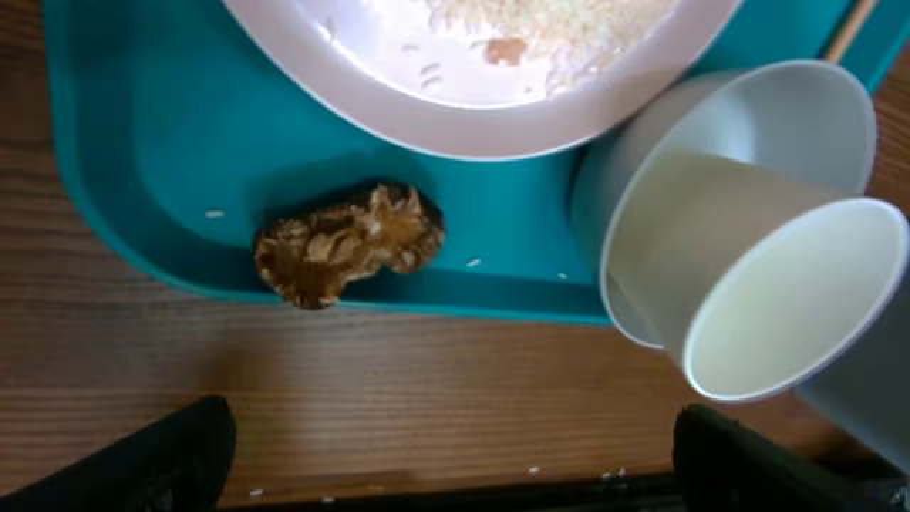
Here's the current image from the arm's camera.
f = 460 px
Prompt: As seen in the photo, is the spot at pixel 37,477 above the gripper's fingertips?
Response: No

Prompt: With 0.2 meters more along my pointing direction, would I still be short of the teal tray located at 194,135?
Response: No

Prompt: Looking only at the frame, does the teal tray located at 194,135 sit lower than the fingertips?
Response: No

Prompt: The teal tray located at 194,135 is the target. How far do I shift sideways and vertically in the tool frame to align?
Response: Left 8.4 centimeters, up 4.2 centimeters

